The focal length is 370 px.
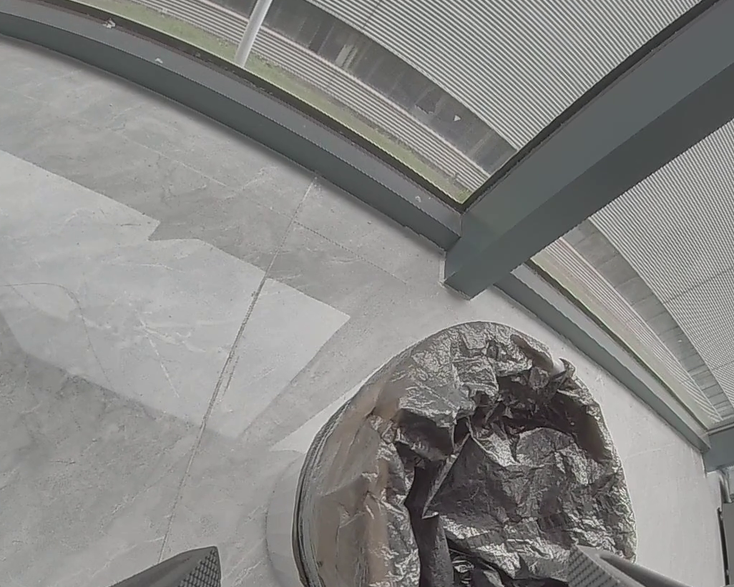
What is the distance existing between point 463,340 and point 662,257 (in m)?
0.731

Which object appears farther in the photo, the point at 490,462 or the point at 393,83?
the point at 393,83

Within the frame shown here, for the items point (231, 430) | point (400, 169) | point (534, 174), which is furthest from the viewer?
point (400, 169)

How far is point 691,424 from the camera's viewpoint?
983mm

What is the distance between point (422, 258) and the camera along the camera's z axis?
64.2 centimetres

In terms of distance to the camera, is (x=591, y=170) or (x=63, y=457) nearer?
(x=63, y=457)

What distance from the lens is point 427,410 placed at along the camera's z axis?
14.2 cm

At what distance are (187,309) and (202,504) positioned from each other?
0.203m

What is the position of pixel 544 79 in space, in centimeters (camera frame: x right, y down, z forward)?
(25.3, -32.8, 49.2)

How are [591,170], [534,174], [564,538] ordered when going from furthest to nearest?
1. [534,174]
2. [591,170]
3. [564,538]

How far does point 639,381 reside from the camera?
0.842 meters

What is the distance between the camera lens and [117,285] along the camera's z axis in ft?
1.178

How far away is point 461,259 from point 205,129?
456 millimetres

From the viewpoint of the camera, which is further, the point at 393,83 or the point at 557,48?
the point at 393,83

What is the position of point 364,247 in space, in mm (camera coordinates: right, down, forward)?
(-4, -72, 581)

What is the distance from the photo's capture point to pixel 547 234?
513 millimetres

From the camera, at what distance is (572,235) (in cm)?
67.3

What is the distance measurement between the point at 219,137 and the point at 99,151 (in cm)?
18.0

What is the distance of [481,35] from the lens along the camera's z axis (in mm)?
470

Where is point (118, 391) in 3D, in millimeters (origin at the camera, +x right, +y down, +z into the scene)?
(-236, 82, 305)

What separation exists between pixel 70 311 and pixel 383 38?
525 mm

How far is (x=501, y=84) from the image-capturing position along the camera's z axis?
515mm

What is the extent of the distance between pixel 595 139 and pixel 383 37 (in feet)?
1.066
